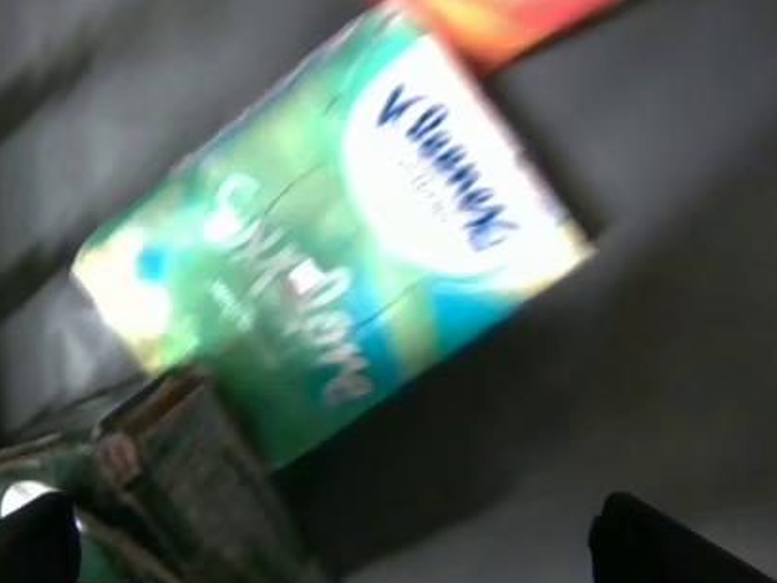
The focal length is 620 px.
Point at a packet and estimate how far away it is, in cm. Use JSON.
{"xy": [357, 227], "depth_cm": 10.1}
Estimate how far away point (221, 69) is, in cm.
12.2
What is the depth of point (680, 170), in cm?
12.2
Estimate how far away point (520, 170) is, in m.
0.10
